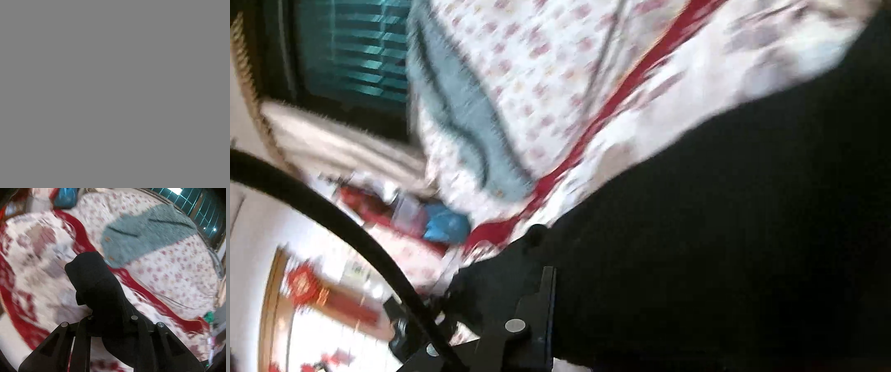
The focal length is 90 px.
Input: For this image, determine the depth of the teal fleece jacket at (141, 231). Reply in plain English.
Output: The depth is 39.0 cm.
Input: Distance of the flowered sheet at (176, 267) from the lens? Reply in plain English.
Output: Estimated at 42.4 cm.
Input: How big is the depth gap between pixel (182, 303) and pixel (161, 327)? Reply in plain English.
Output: The gap is 36.1 cm.
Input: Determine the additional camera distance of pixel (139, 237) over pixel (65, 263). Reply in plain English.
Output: About 13.2 cm further away.
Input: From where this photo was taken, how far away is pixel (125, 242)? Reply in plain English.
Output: I'd estimate 42.5 cm.
